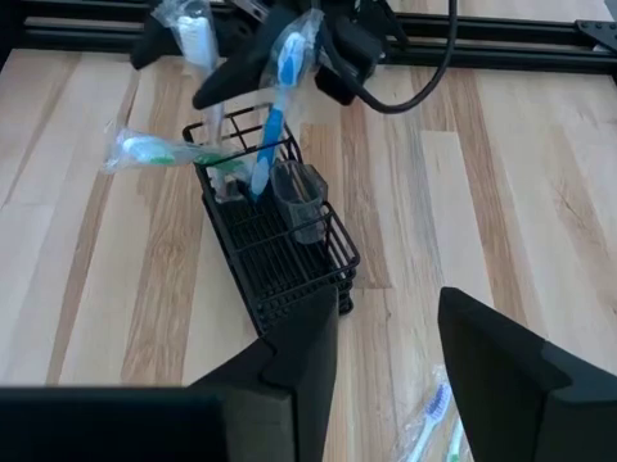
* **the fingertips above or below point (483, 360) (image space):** Above.
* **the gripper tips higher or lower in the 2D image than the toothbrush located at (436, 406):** Higher.
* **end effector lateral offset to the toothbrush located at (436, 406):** Right 0.06 m.
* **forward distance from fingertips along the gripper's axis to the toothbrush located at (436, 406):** 0.16 m.
